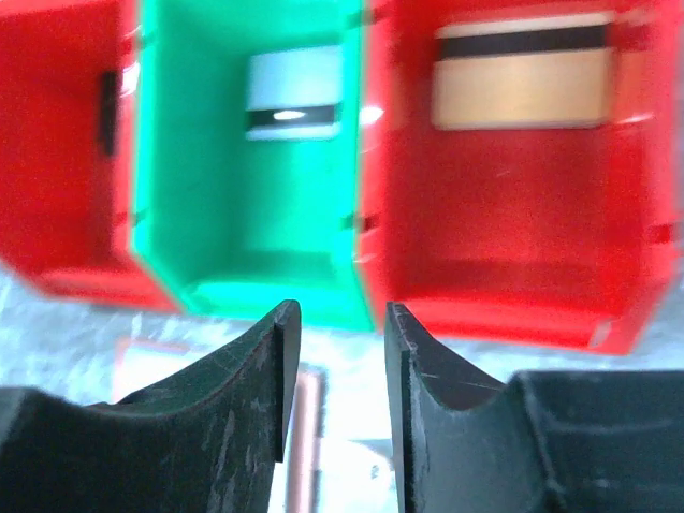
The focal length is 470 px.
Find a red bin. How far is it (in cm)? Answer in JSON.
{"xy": [517, 242], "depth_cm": 25.5}
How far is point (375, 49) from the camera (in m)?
0.197
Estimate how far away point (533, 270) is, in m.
0.253
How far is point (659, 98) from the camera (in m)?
0.167
